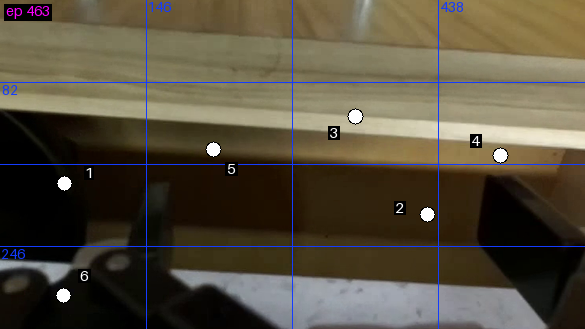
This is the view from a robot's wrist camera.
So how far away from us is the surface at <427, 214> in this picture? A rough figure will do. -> The camera's distance to the surface at <427, 214> comes out to 305 mm.
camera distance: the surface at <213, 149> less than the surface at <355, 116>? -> no
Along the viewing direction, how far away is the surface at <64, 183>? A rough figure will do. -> Measured from the camera, the surface at <64, 183> is 207 mm away.
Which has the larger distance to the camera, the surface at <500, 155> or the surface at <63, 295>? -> Comparing the surface at <500, 155> with the surface at <63, 295>, the object at greater depth is the surface at <500, 155>.
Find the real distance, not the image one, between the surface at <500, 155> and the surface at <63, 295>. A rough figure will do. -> The distance separating the surface at <500, 155> and the surface at <63, 295> is roughly 238 mm.
